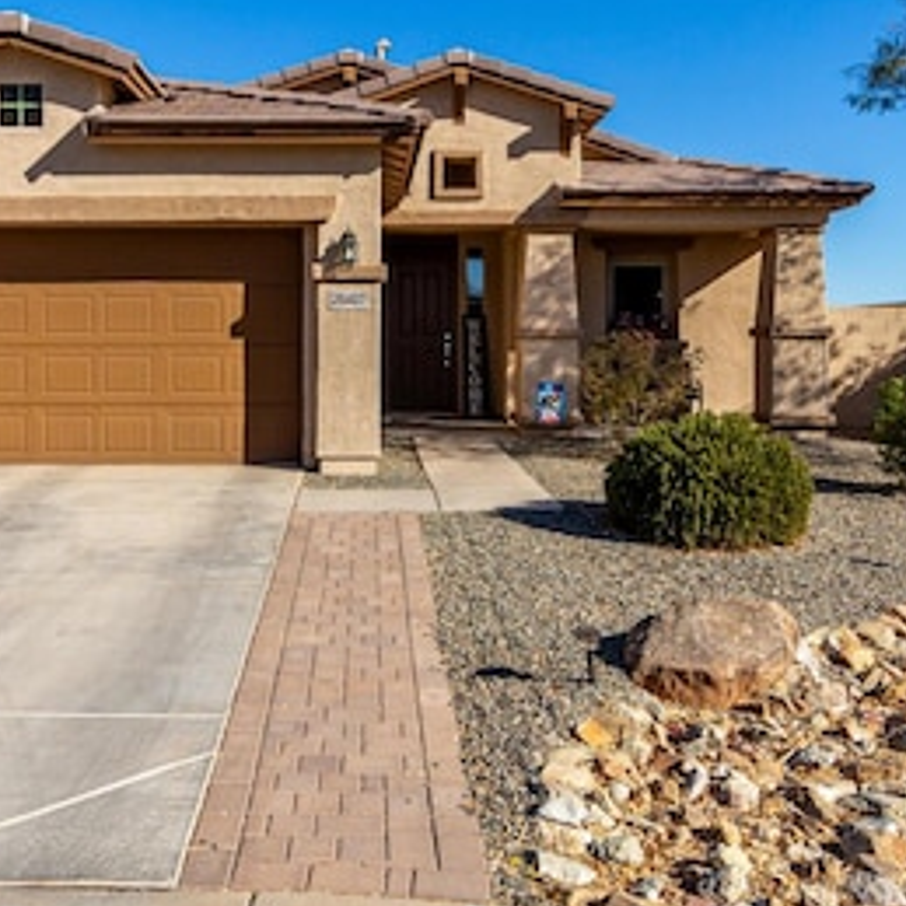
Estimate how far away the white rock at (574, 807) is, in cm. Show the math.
Endpoints: (537, 805), (612, 819)
Real size ≈ 28.6 cm
Size in the image = √((612 - 537)² + (819 - 805)²) = 76 px
Focal length ≈ 1090 px
Distance = focal length · real size / size in the image = 1090 · 28.6 / 76 = 410.2 cm
